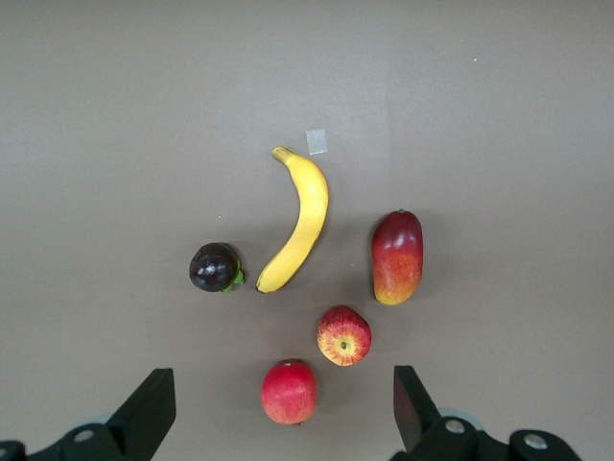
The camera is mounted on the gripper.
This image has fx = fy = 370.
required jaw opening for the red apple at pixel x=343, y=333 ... 71 millimetres.
